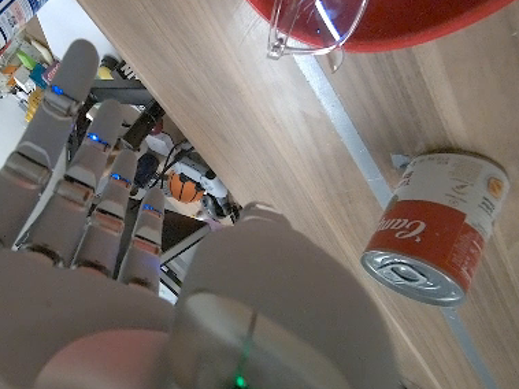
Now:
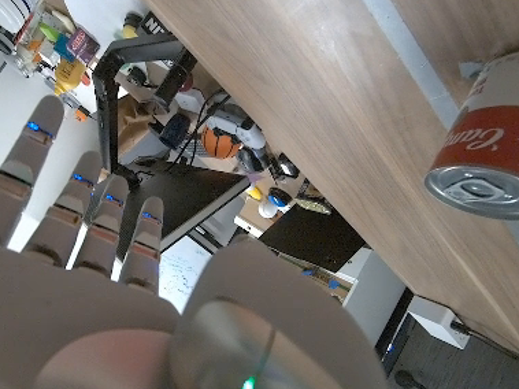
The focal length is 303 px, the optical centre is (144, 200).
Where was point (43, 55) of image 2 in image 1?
[18, 80]
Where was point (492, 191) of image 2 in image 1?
[417, 276]
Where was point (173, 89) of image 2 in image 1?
[143, 131]
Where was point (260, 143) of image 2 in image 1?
[222, 192]
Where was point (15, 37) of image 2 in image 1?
out of view
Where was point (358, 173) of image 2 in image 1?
[308, 234]
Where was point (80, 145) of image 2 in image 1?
hidden
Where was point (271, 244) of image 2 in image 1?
hidden
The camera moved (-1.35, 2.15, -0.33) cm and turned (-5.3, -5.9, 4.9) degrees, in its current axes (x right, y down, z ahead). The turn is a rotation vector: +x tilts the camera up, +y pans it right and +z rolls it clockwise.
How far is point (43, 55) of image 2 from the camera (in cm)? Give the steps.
Same point in image 1: (18, 80)
Lens distortion: small, but non-square pixels can throw off triangulation
Depth ~ 117.2 cm
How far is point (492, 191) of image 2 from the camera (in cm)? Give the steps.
Same point in image 1: (417, 276)
Lens distortion: small, but non-square pixels can throw off triangulation
Depth ~ 22.4 cm
